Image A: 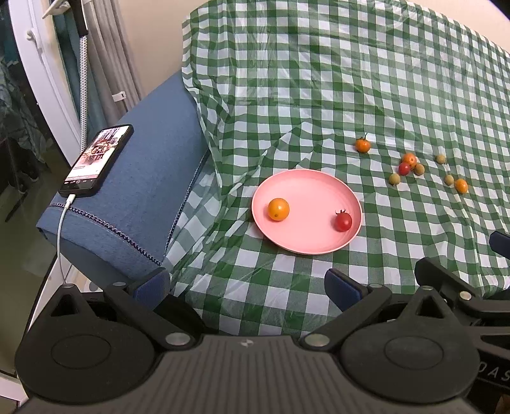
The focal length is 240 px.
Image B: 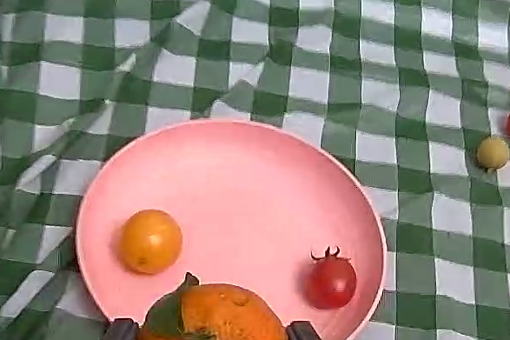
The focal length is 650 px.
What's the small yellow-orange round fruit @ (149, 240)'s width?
40 mm
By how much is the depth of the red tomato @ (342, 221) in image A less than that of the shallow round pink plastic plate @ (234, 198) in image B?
67 mm
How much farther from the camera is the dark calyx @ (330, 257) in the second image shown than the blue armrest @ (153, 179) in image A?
74 mm
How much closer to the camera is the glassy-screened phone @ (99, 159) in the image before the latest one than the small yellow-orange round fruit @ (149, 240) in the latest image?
93 mm
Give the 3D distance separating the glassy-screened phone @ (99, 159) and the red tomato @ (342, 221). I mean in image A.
402 mm
